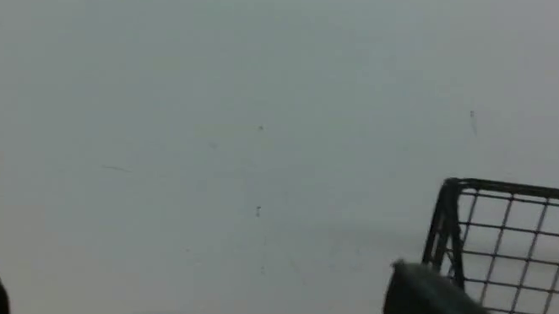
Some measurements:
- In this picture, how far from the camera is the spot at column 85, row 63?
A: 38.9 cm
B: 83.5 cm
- A
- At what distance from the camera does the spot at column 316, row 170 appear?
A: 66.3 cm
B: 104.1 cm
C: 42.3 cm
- C
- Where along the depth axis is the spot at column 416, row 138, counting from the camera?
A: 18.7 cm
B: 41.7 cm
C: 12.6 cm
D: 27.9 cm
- B
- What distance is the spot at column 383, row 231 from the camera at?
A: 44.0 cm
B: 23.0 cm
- A
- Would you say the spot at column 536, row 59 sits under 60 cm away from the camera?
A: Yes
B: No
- A
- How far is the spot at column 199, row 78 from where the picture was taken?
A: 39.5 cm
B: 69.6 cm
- A
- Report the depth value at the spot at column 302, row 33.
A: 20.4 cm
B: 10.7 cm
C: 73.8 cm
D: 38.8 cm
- D
